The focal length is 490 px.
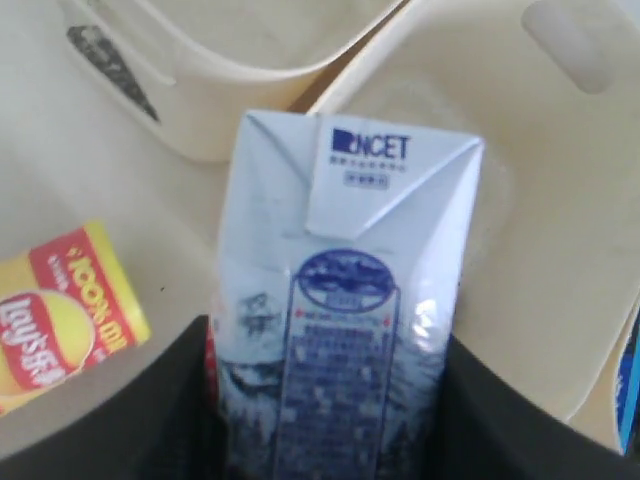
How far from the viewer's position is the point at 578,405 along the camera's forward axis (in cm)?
21.8

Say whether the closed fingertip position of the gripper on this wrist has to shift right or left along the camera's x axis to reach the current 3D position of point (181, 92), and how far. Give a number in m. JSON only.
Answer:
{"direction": "left", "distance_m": 0.065}

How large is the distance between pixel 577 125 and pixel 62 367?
36.1 cm

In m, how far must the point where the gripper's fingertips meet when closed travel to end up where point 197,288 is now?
0.211

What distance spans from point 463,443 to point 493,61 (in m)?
0.364

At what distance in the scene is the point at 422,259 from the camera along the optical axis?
84 millimetres

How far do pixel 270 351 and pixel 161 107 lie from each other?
216mm

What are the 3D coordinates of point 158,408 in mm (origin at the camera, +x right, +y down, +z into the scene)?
(-24, 28, 74)

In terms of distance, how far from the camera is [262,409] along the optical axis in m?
0.077

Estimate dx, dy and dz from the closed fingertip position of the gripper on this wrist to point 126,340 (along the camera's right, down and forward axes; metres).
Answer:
(-0.095, 0.029, 0.128)

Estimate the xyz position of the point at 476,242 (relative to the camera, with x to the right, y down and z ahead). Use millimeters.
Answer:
(125, 18, 392)

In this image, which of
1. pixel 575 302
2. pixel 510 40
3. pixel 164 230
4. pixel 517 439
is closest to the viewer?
pixel 517 439

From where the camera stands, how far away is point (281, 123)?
0.276 feet

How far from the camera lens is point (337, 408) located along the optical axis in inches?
3.05

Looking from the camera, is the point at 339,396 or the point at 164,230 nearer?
the point at 339,396

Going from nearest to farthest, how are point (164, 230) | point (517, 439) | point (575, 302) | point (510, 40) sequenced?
point (517, 439)
point (575, 302)
point (164, 230)
point (510, 40)

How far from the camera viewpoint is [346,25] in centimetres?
39.9

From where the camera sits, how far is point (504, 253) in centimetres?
36.8

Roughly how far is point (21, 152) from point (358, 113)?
0.228 m

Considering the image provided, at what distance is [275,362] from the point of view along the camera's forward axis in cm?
8.4

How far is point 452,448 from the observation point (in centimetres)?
8.1

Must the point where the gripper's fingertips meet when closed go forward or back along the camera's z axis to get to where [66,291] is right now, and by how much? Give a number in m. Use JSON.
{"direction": "forward", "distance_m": 0.113}

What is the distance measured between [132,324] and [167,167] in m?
0.120

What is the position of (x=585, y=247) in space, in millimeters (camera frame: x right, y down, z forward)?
(158, 17, 294)

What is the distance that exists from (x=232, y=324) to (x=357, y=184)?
3.2 cm

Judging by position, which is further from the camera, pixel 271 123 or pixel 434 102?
pixel 434 102

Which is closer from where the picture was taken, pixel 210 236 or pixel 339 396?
pixel 339 396
